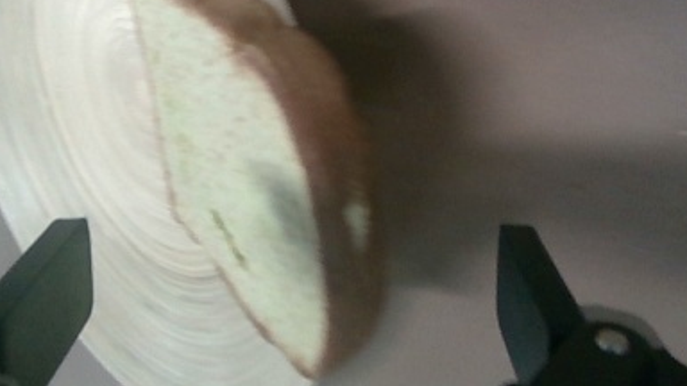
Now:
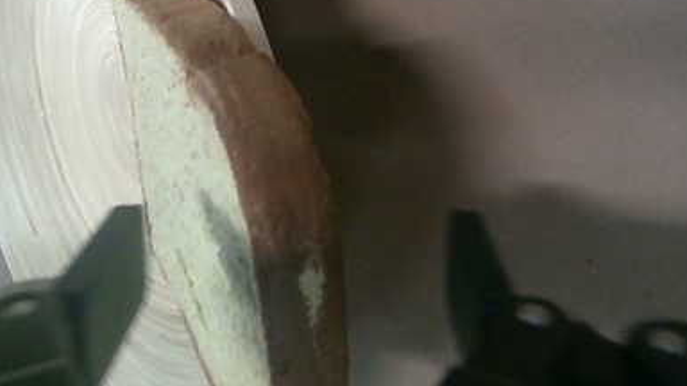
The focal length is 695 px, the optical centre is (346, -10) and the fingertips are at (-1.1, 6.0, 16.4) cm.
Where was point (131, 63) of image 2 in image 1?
[153, 46]
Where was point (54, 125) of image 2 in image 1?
[59, 112]
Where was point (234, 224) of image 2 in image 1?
[288, 172]
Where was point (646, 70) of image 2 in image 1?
[623, 22]
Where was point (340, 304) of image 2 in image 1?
[379, 235]
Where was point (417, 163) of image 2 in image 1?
[422, 116]
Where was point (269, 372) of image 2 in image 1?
[325, 292]
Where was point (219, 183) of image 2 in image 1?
[270, 139]
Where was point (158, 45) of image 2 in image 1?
[196, 26]
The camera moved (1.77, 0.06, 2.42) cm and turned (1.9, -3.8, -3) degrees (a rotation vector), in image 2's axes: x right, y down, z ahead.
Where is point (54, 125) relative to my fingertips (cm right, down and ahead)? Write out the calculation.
Same point in image 1: (59, 112)
Lens distortion: small
Without the rotation = (59, 112) rotated by (-1.9, 3.8, 3) degrees = (104, 119)
Shift in x = 104 − 54 = 50 px
Pixels from centre = 104 − 346 = -242 px
Depth = (focal length × move right − pixels from centre × move ahead) ÷ shift = (695 × 1.77 − (-242) × 2.42) ÷ 50 = (1230.15 − (-585.64)) ÷ 50 = 1815.79 ÷ 50 = 36.3 cm
Right of the camera ≈ -15.4 cm
Down from the camera ≈ 7.2 cm
Offset = (right, down, depth) − fingertips = (-15.4, 7.2, 36.3) − (-1.1, 6.0, 16.4) = (-14.3, 1.2, 19.9) cm
If I closed now, would that point be between the fingertips? no
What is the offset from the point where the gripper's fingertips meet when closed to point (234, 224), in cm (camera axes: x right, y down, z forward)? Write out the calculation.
Same point in image 1: (288, 172)
Lens distortion: small
Without the rotation = (288, 172) rotated by (-1.9, 3.8, 3) degrees = (324, 194)
Shift in x = 324 − 234 = 90 px
Pixels from centre = 324 − 346 = -22 px
Depth = (focal length × move right − pixels from centre × move ahead) ÷ shift = (695 × 1.77 − (-22) × 2.42) ÷ 90 = (1230.15 − (-53.24)) ÷ 90 = 1283.39 ÷ 90 = 14.3 cm
Right of the camera = (x − centre x) × depth ÷ focal length = (234 − 346) × 14.3 ÷ 695 = -2.3 cm
Down from the camera = (y − centre y) × depth ÷ focal length = (224 − (-10)) × 14.3 ÷ 695 = 4.8 cm
Offset = (right, down, depth) − fingertips = (-2.3, 4.8, 14.3) − (-1.1, 6.0, 16.4) = (-1.2, -1.2, -2.1) cm
If I closed now, would that point be between the fingertips? maybe
